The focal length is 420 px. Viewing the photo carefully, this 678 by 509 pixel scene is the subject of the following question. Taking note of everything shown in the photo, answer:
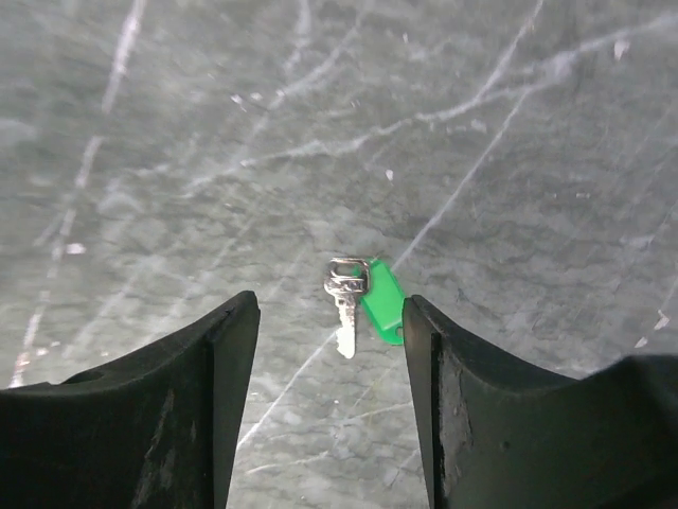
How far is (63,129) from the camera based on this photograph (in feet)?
0.754

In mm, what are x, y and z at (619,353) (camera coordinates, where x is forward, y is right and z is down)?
(219, 145, 54)

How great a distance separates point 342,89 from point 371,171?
4.7cm

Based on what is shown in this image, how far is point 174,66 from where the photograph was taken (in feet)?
0.749

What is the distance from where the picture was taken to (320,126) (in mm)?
226

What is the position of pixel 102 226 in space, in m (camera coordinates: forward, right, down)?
(0.229, -0.135, -0.014)

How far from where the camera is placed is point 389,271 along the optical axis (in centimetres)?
22.1

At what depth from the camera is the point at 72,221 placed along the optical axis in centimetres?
22.9

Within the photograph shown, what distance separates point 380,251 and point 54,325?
0.185m

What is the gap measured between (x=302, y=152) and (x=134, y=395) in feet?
0.584

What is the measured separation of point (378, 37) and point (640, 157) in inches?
6.08

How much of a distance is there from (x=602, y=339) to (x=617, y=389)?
0.215 meters

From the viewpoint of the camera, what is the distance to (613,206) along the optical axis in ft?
0.723

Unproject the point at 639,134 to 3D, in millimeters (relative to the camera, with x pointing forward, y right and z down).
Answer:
(220, 156, -63)

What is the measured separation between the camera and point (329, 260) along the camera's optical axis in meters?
0.225

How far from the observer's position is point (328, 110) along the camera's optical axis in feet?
0.740

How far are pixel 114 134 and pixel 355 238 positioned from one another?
145mm

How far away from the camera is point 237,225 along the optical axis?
0.226 metres
